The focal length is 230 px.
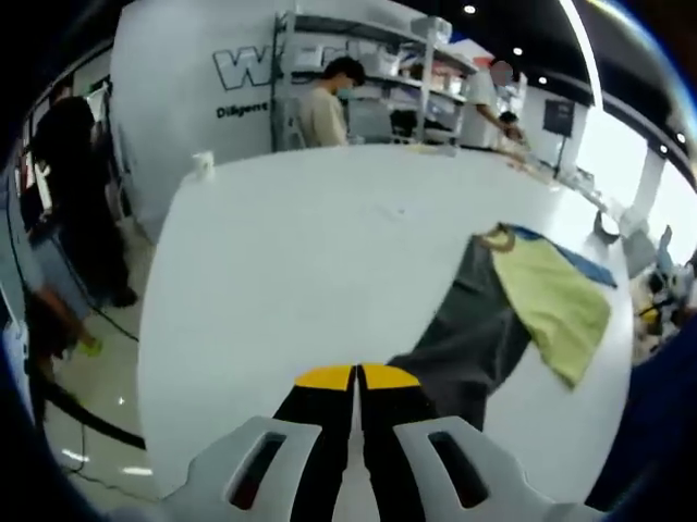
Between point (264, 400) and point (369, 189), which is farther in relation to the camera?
point (369, 189)

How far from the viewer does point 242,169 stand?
0.659 meters

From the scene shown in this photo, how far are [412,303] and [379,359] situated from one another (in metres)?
0.090

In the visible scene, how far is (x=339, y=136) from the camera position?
1065 millimetres

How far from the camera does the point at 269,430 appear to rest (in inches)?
2.03

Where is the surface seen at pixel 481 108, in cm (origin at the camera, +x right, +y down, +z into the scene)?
(94.8, -114.4, 124.3)

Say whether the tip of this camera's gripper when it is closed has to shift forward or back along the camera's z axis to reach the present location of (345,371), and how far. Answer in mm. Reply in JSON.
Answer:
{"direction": "back", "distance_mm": 26}

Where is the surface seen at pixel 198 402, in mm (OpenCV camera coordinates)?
(-154, 140, 158)

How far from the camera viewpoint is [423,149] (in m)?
0.994

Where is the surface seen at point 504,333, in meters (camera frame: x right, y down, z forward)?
(0.191, 0.091, 0.239)

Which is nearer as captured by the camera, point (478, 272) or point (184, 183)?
point (478, 272)

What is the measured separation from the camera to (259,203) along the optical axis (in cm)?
46.5

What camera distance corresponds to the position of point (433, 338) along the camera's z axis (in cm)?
24.0

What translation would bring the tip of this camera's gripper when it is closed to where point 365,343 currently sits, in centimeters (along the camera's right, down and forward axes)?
(1.4, 3.7, 11.4)

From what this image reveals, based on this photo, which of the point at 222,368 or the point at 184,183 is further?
the point at 184,183

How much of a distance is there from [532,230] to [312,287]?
0.584 metres

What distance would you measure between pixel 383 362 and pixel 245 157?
8.375 feet

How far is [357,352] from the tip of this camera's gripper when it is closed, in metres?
0.112

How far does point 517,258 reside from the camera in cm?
36.7

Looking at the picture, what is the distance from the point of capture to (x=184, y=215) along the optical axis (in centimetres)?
42.3

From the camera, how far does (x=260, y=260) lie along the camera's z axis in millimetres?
325

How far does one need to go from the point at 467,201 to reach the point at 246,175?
2.099 ft

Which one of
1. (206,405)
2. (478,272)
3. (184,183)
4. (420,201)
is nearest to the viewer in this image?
(206,405)

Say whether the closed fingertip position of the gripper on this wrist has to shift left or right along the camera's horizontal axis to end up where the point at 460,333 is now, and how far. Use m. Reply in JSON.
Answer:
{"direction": "right", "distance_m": 0.128}

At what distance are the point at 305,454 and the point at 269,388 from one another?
17.4cm

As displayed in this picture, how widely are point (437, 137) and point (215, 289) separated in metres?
2.791

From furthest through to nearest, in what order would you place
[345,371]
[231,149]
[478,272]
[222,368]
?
[231,149] → [478,272] → [222,368] → [345,371]
